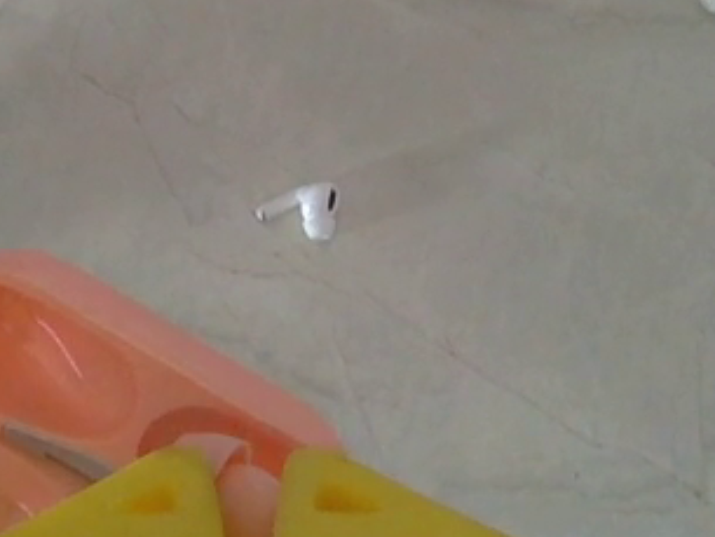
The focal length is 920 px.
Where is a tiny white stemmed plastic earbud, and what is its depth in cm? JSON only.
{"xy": [315, 200], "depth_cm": 36.1}
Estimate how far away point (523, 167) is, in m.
0.369
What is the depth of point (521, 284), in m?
0.353
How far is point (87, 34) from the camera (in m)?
0.414
